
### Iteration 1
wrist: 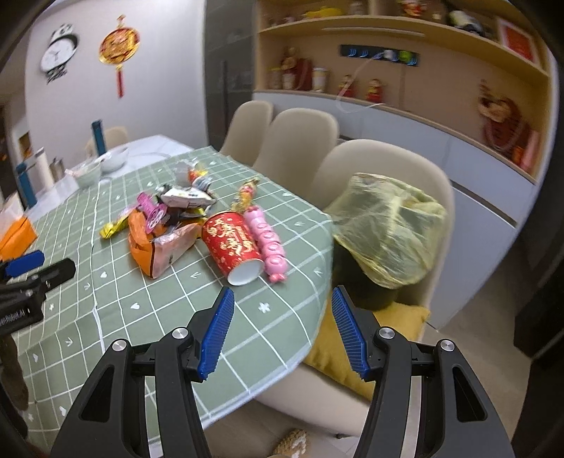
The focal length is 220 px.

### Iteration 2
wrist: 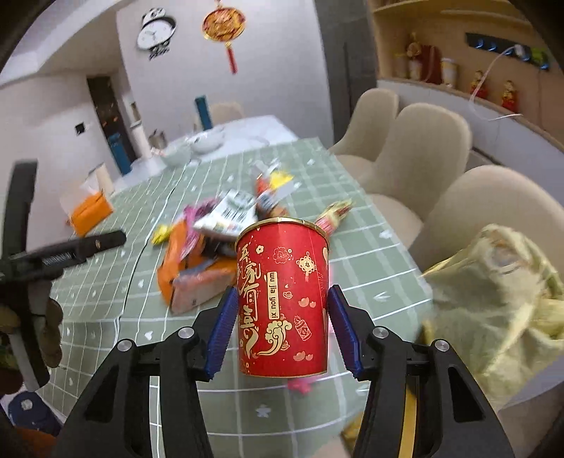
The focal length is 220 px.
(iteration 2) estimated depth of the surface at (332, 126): 193.2 centimeters
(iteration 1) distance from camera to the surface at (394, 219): 32.0 centimeters
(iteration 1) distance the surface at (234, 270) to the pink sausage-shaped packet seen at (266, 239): 8.1 centimeters
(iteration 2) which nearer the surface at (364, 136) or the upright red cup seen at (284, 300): the upright red cup seen at (284, 300)
